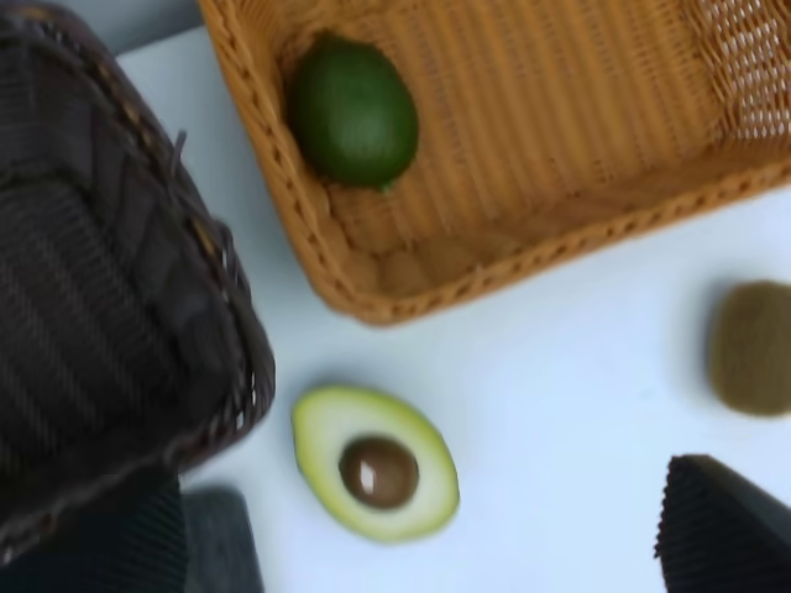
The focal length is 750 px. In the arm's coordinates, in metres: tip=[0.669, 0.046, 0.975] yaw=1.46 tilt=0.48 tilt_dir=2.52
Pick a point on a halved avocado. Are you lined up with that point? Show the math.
Halved avocado: at (376, 462)
Spot straight below the gripper: (277, 368)
Error right in the picture ≈ 0.042 m
Error up in the picture ≈ -0.043 m
Picture right, in the arm's axes = (cos(yaw), sin(yaw)) = (cos(1.46), sin(1.46)) = (0.111, 0.994)
Picture up, in the arm's axes = (-sin(yaw), cos(yaw)) = (-0.994, 0.111)
Move = error right × picture right + error up × picture up = 0.042 × (0.111, 0.994) + (-0.043) × (-0.994, 0.111) = (0.047, 0.037) m
New position = tip + move = (0.669, 0.046) + (0.047, 0.037) = (0.716, 0.083) m
Length of the move = √(0.047² + 0.037²) = 0.060 m
Lined up (within 0.02 m)? 0.060 ≥ 0.02, so no
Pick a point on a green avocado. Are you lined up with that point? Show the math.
Green avocado: at (354, 113)
Spot straight below the gripper: (277, 368)
Error right in the picture ≈ 0.031 m
Error up in the picture ≈ 0.119 m
Picture right, in the arm's axes = (cos(yaw), sin(yaw)) = (cos(1.46), sin(1.46)) = (0.111, 0.994)
Picture up, in the arm's axes = (-sin(yaw), cos(yaw)) = (-0.994, 0.111)
Move = error right × picture right + error up × picture up = 0.031 × (0.111, 0.994) + 0.119 × (-0.994, 0.111) = (-0.115, 0.044) m
New position = tip + move = (0.669, 0.046) + (-0.115, 0.044) = (0.554, 0.090) m
Length of the move = √((-0.115)² + 0.044²) = 0.123 m
Lined up (within 0.02 m)? 0.123 ≥ 0.02, so no
